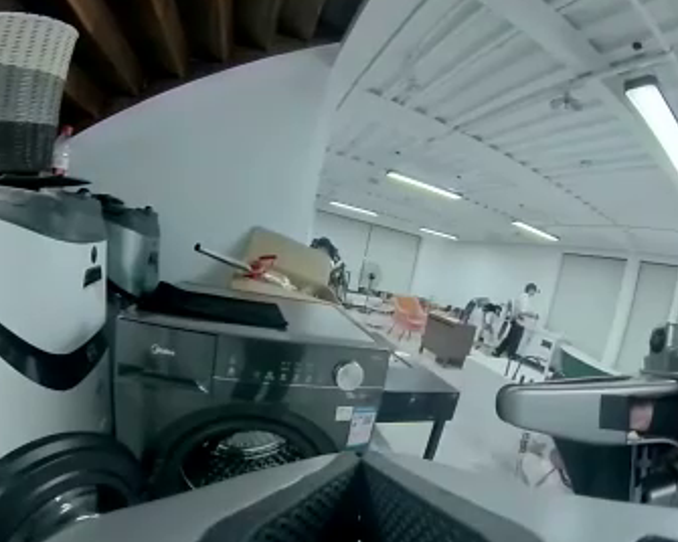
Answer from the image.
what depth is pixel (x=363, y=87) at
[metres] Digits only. 2.7
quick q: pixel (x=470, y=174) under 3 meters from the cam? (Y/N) N.
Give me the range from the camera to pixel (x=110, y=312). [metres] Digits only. 1.2
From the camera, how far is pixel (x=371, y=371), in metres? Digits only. 0.7
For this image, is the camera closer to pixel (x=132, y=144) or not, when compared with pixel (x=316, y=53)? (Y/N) Y.
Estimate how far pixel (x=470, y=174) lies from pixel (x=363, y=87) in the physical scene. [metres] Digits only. 2.1
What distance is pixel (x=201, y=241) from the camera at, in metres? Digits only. 1.9
